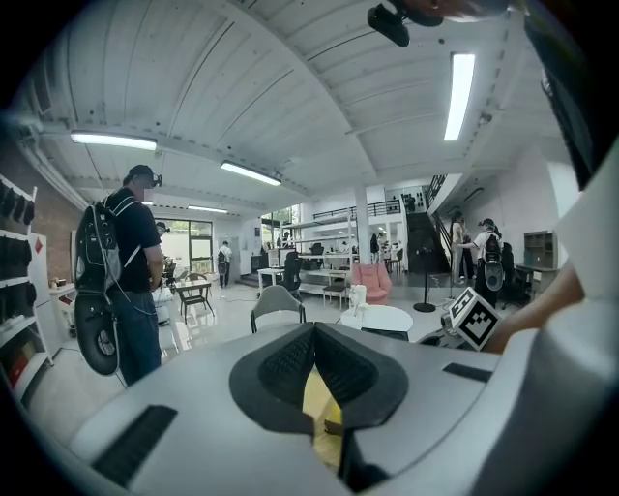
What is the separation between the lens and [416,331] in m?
1.598

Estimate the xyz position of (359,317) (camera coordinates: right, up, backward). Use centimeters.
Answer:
(32.5, -46.7, -92.1)

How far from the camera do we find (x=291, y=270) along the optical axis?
3044mm

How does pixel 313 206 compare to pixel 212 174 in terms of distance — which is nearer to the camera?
pixel 212 174

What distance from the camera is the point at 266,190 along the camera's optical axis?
3.812 metres

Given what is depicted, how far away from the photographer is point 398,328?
77.1cm

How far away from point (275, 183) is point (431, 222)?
6.668 m

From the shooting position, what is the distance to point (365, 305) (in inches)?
32.32

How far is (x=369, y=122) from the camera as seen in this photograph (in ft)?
5.205

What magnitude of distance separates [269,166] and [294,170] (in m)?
0.551

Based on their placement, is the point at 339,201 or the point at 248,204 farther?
the point at 339,201

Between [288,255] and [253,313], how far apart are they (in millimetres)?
1864

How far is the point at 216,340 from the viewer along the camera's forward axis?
1.649 meters

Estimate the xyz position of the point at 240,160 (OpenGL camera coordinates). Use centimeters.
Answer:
(-132.8, 165.2, -232.3)

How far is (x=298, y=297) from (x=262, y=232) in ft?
11.148

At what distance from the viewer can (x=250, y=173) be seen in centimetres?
222.1

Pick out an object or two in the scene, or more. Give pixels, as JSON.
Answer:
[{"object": "yellow box", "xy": [317, 397]}]
